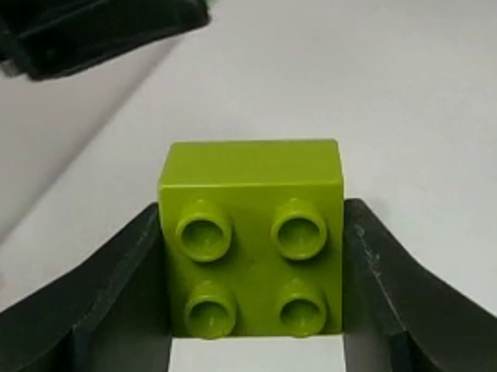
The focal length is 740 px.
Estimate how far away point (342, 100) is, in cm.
66.1
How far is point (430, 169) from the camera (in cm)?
56.8
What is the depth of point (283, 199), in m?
0.127
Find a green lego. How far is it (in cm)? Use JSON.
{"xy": [251, 208], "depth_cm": 12.7}
